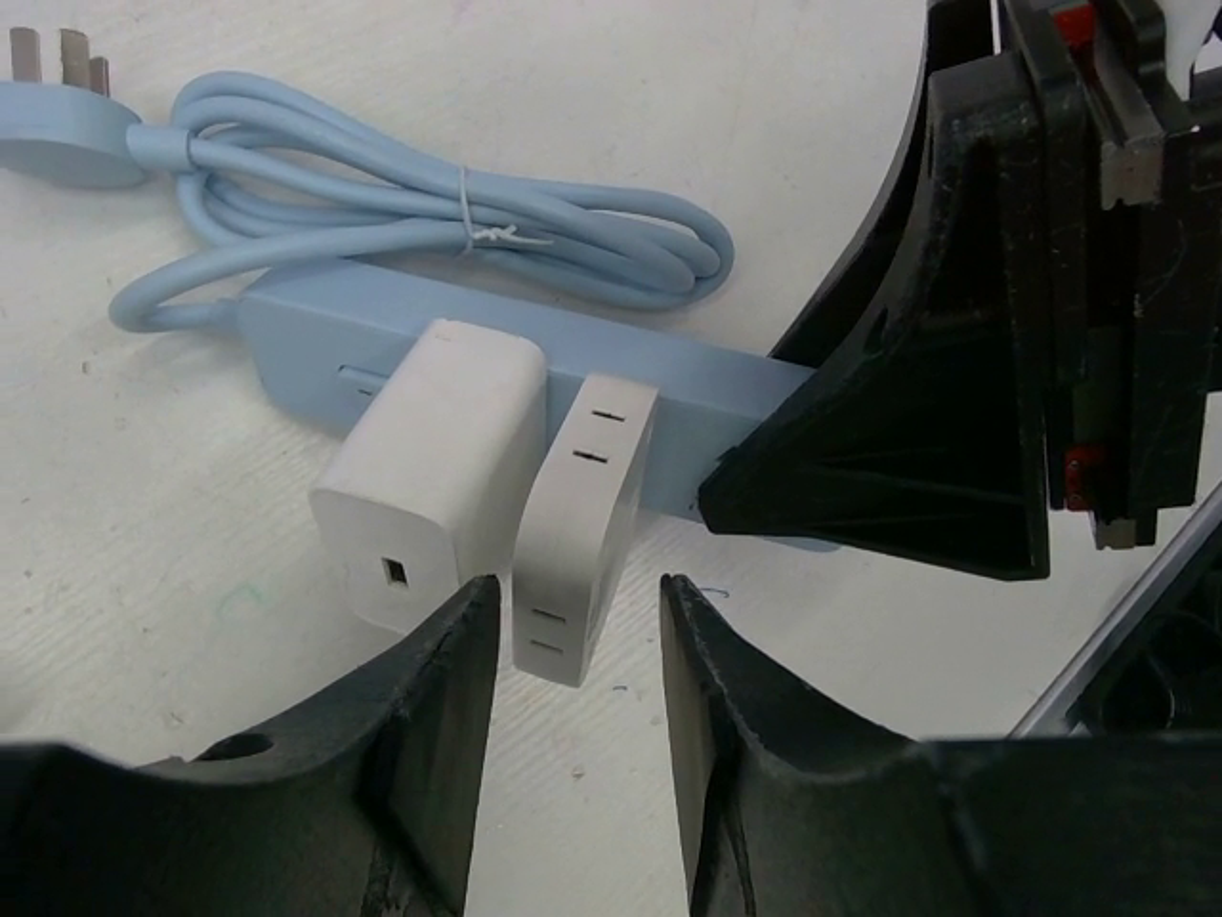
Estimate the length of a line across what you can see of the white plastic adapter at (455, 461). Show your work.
Actual size ≈ 7.3 cm
Edge pixels: (353, 611), (536, 345)
Apparent size = √((536 - 353)² + (611 - 345)²) = 323 px
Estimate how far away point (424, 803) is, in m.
0.086
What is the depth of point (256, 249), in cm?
19.0
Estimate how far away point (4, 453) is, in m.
0.207
